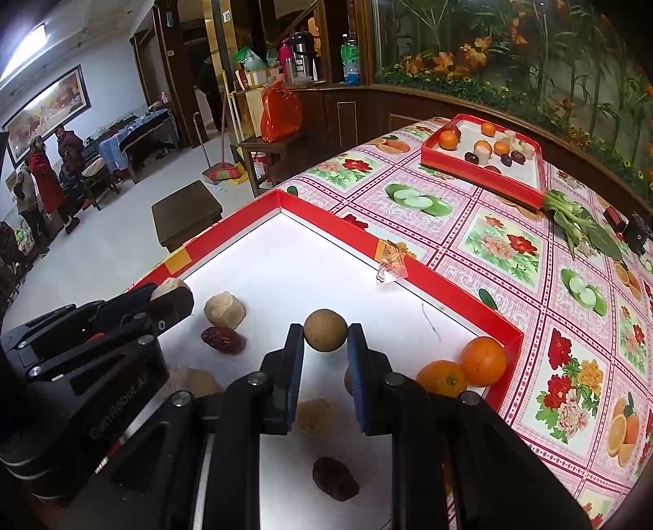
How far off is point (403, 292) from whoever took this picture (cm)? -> About 17.9 cm.
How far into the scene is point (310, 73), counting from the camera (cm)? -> 118.4 cm.
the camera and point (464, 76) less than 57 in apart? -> Yes.
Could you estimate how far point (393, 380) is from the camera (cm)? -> The depth is 7.4 cm.
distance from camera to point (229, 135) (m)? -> It's 1.739 m away.
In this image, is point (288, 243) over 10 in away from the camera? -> No.
